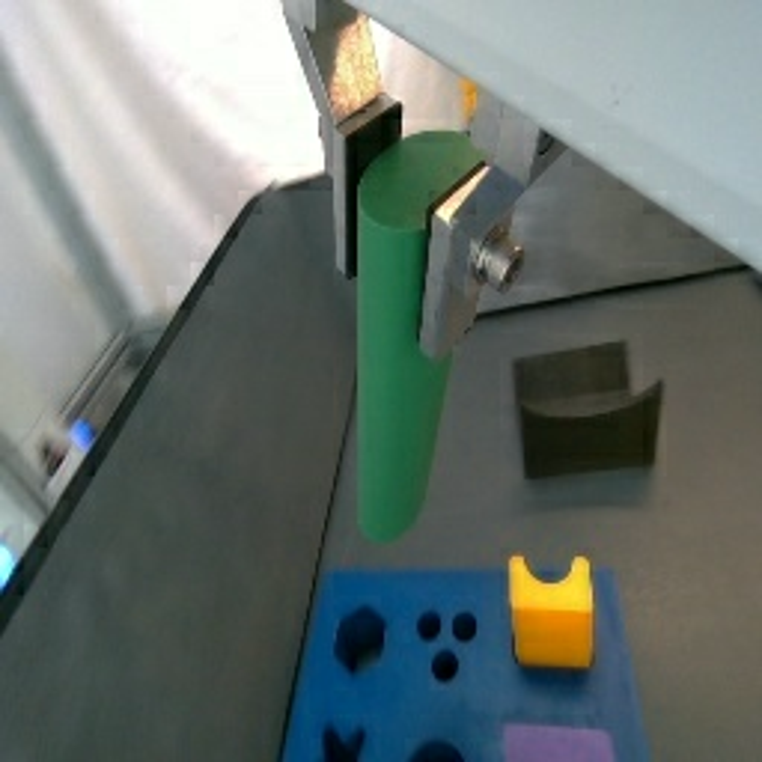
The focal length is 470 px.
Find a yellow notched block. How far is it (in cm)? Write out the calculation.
Position in the image: (552, 620)
Endpoints: (513, 613), (590, 613)
Size in pixels = 590 - 513 = 77 px
Real size ≈ 4.5 cm
Depth = focal length * real size / size in pixels = 470 * 4.5 / 77 = 27.5 cm
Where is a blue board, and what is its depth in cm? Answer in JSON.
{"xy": [397, 665], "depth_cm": 34.0}
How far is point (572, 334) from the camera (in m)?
0.584
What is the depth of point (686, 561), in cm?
37.9
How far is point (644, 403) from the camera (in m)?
0.410
